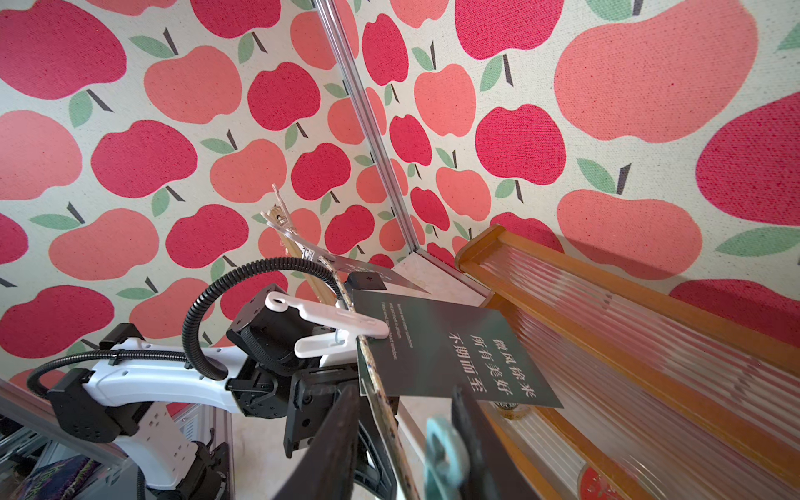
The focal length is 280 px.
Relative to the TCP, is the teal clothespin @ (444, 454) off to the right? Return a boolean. true
